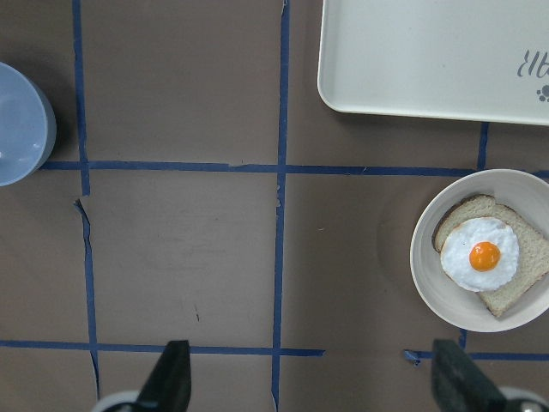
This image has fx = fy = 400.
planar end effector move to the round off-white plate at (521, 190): right by 27.5 cm, up by 4.2 cm
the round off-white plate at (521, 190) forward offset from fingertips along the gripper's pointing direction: 32.0 cm
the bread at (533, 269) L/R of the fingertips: right
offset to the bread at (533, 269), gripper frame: right by 29.3 cm, down by 5.3 cm, forward by 31.5 cm
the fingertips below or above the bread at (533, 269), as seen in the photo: below
